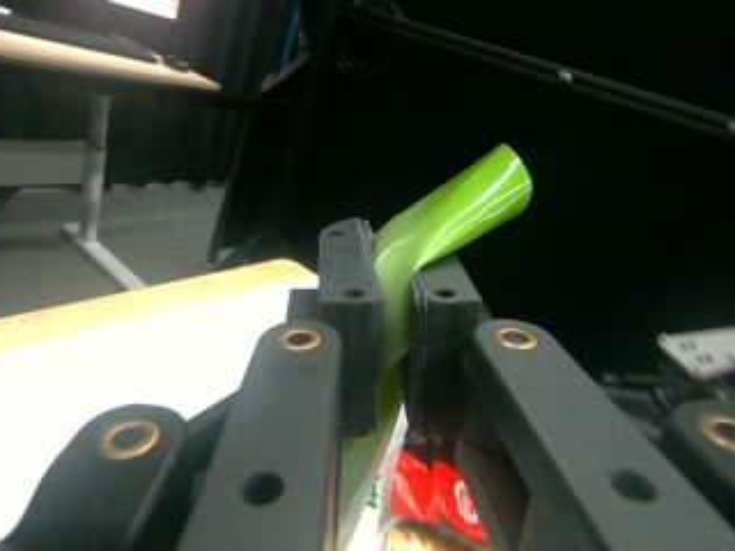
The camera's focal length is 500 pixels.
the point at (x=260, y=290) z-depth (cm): 63.3
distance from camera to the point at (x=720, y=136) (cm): 90.3
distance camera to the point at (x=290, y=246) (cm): 163.5
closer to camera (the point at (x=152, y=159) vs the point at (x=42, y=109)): point at (x=42, y=109)
